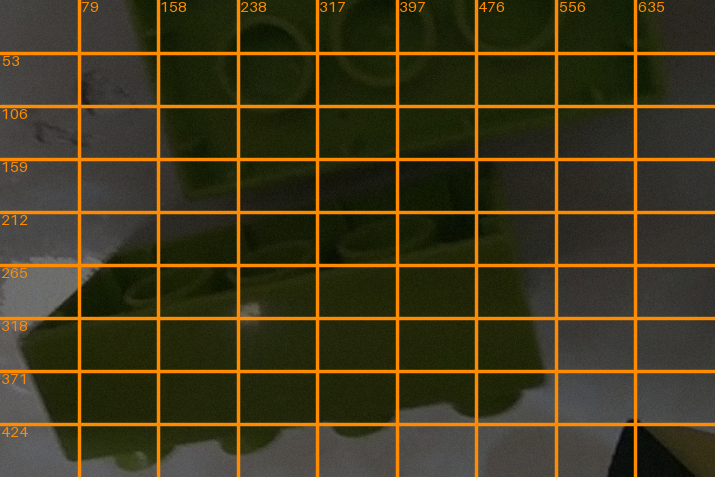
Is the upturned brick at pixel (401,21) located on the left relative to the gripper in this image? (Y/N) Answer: N
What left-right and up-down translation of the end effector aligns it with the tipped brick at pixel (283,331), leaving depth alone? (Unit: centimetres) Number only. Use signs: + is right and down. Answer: [-0.1, -1.6]
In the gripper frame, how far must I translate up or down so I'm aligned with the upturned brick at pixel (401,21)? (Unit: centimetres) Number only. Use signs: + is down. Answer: -4.6
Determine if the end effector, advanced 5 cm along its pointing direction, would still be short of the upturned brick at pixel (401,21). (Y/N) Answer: N
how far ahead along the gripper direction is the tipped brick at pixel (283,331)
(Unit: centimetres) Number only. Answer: 0.5
